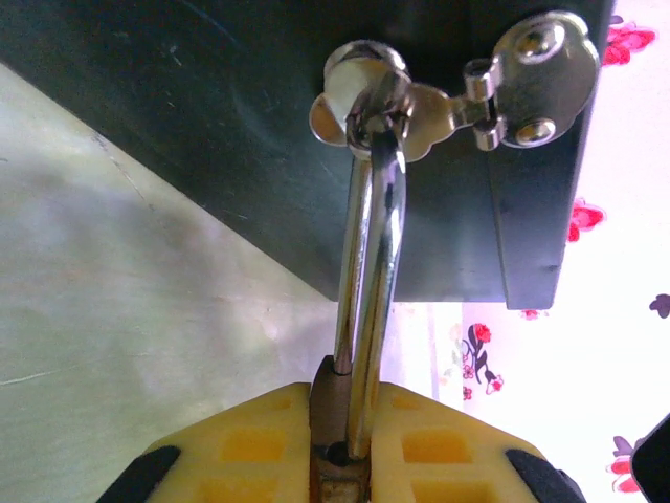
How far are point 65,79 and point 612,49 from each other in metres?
0.77

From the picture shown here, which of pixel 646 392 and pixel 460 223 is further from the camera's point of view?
pixel 646 392

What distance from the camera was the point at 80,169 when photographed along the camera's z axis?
7.7cm

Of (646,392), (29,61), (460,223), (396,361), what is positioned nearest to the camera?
(29,61)

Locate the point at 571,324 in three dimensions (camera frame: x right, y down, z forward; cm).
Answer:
(33.7, 10.4, 58.3)

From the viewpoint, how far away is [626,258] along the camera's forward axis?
570 mm

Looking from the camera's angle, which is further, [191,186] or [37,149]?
[191,186]

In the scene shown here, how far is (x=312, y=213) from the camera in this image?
0.324 ft

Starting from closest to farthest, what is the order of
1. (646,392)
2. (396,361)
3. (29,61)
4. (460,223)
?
(29,61) < (460,223) < (396,361) < (646,392)

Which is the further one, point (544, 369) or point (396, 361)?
point (544, 369)

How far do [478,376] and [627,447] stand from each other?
0.655 ft

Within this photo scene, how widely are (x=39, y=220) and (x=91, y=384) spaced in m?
0.03

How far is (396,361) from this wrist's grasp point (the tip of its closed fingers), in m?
0.18

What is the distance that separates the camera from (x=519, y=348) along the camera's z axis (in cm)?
60.4

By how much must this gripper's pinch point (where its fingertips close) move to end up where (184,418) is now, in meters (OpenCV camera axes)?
(-0.037, 0.010, 0.003)

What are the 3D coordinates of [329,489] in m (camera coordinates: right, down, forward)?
(-0.001, 0.039, 0.067)

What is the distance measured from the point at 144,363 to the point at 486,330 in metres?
0.61

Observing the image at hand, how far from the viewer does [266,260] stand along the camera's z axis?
0.438 ft

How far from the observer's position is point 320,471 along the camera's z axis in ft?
0.22

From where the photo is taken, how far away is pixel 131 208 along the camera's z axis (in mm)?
87

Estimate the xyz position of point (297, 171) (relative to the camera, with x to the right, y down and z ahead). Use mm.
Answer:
(-7, -16, 82)

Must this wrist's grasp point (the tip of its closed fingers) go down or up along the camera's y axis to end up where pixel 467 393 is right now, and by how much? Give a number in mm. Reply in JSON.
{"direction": "down", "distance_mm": 186}

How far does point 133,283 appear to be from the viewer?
0.09 m

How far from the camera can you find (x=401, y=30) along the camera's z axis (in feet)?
0.17

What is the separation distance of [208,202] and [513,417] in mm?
625

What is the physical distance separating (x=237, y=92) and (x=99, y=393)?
0.06 m

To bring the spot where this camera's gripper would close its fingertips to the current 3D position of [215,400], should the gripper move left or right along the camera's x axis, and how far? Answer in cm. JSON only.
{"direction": "left", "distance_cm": 3.3}
